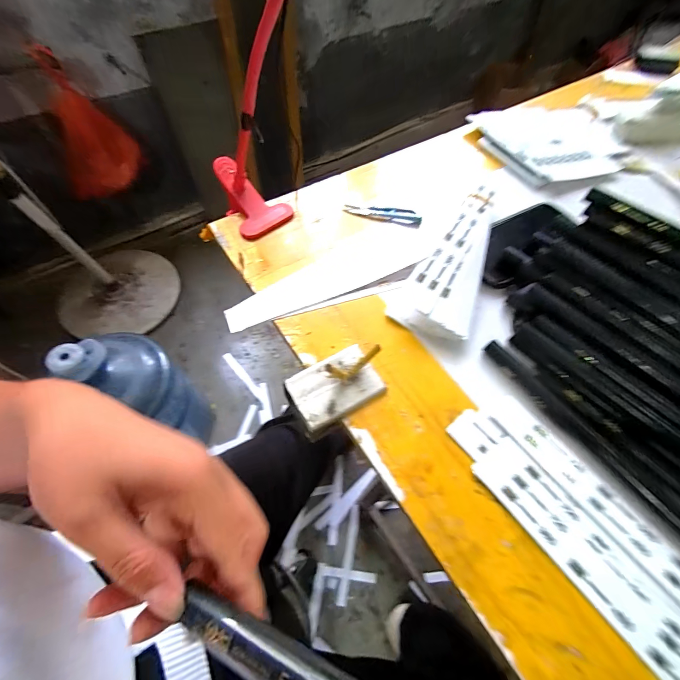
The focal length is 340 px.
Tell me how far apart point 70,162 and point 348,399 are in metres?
1.289

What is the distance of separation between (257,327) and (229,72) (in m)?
0.837

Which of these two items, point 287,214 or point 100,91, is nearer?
point 287,214

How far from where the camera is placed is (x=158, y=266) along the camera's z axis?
1.252 metres

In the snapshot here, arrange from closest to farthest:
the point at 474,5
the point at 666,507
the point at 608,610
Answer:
the point at 608,610
the point at 666,507
the point at 474,5

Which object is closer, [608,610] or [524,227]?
[608,610]

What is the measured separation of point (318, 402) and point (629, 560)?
0.270 meters

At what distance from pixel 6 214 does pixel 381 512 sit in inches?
57.46

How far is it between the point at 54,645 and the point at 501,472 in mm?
337

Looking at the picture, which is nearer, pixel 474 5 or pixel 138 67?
pixel 138 67

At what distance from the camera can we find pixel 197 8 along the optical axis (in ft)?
3.261

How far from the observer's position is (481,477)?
0.935 ft

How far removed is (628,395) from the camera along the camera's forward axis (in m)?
0.299

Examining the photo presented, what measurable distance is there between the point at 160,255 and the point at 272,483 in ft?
3.513

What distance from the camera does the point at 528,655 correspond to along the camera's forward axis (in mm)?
232

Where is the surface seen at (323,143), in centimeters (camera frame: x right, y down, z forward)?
(-9.1, -106.2, 183.1)

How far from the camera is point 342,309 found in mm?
366

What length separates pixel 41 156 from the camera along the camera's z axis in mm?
1042

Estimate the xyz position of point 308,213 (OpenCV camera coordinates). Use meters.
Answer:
(-0.040, -0.163, 0.438)

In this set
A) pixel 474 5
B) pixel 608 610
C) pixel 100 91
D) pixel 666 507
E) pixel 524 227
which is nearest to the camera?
pixel 608 610

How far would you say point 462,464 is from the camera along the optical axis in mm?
291

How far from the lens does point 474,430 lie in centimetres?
30.6

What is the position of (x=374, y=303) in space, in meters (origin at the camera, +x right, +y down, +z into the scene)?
(0.037, -0.040, 0.368)
